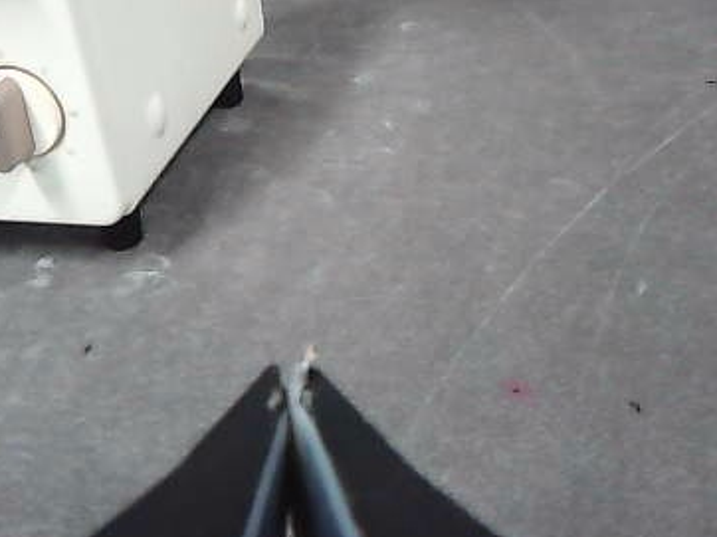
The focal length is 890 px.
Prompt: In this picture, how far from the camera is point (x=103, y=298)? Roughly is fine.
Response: 36 cm.

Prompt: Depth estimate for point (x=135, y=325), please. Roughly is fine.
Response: 35 cm.

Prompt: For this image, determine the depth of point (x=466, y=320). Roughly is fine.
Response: 34 cm.

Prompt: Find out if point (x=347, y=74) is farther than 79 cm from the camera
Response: No.

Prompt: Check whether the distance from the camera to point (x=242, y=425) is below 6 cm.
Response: No.

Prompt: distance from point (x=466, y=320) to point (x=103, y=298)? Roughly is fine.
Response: 15 cm.

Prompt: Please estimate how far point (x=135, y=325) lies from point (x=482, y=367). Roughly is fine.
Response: 13 cm.

